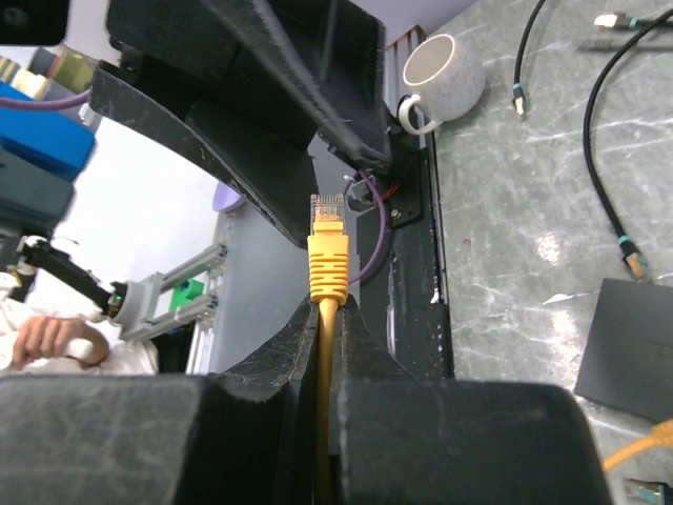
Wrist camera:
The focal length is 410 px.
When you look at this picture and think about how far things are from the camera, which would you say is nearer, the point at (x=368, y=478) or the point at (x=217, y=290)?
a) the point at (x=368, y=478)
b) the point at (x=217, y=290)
a
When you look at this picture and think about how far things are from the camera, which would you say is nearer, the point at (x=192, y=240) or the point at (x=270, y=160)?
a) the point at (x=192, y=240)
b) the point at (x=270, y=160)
b
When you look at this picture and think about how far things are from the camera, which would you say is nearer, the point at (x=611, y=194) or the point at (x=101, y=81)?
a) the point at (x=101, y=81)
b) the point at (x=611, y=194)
a
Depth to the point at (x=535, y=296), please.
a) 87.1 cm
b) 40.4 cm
b
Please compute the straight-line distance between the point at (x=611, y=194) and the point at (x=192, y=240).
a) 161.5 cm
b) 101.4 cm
b
